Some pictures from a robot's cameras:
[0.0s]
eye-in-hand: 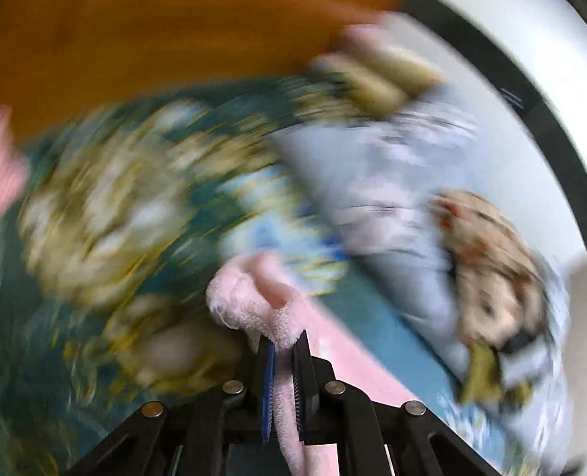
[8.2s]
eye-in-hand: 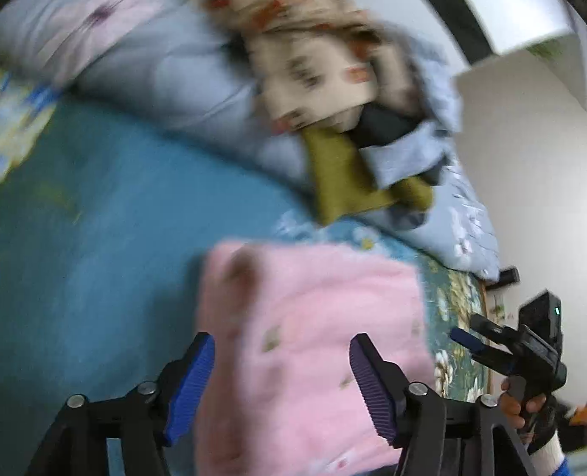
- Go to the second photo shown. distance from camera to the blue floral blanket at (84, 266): 0.137 meters
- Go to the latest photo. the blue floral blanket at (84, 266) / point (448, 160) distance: 0.434 meters
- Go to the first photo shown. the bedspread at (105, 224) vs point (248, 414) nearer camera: Point (248, 414)
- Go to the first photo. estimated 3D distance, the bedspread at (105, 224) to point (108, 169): 0.078 meters
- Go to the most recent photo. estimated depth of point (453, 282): 0.619 meters
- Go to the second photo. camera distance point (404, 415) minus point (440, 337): -0.405 meters
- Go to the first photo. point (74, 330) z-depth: 0.144 meters
